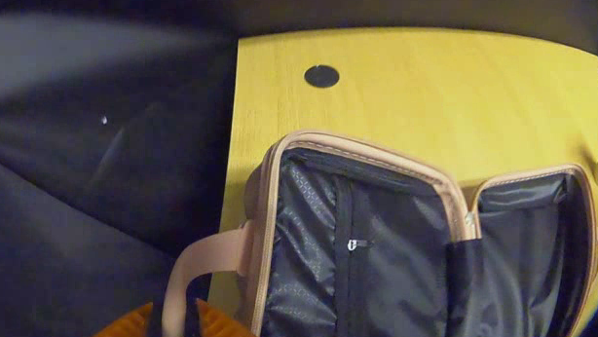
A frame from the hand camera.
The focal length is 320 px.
how far away is the spot at (267, 246) from the camera in this shot
a. 17.2 centimetres
b. 8.3 centimetres
Answer: a. 17.2 centimetres
So how far away from us is the spot at (329, 259) in this picture?
a. 23.2 centimetres
b. 13.7 centimetres
c. 8.1 centimetres
Answer: a. 23.2 centimetres
the depth at the spot at (387, 194)?
a. 18.1 centimetres
b. 7.6 centimetres
c. 28.1 centimetres
d. 11.7 centimetres
Answer: c. 28.1 centimetres
Please compare the spot at (63, 172) and the spot at (323, 205) and say which is nearer to the camera.
a. the spot at (63, 172)
b. the spot at (323, 205)
Answer: b. the spot at (323, 205)
Distance of the spot at (355, 246) from the lens?
a. 38.8 centimetres
b. 10.7 centimetres
c. 25.2 centimetres
d. 16.4 centimetres
Answer: c. 25.2 centimetres
